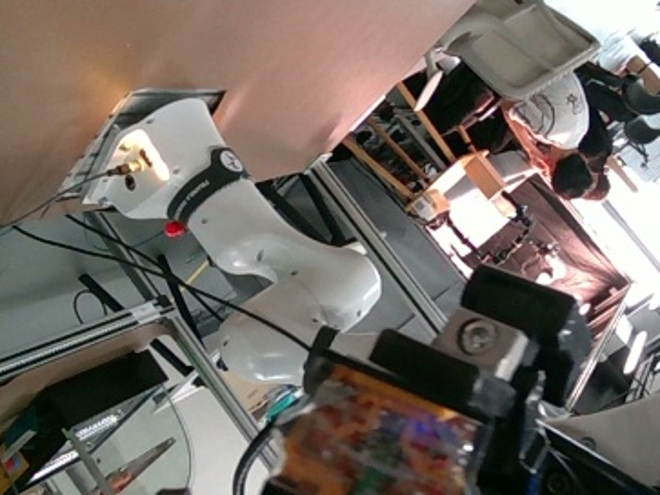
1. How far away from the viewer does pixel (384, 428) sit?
approx. 5.9 inches
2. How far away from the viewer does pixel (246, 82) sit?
approx. 43.6 inches
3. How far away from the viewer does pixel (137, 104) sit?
approx. 37.5 inches
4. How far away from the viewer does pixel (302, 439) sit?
approx. 5.8 inches
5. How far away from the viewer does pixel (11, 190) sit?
approx. 36.4 inches
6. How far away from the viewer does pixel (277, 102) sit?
approx. 48.9 inches
